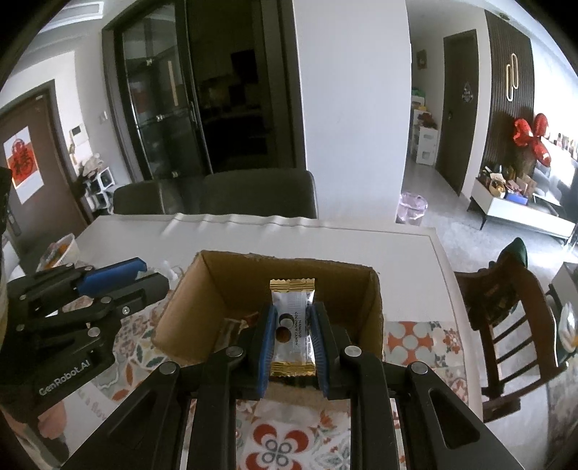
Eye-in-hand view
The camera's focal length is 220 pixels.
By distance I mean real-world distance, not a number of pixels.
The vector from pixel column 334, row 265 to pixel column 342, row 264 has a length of 1 cm.
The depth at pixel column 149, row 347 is 33 cm.
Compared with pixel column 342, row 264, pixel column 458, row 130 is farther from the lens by 159 cm.
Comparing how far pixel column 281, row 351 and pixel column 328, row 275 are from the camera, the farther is pixel column 328, row 275.
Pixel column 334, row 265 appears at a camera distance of 25 cm.
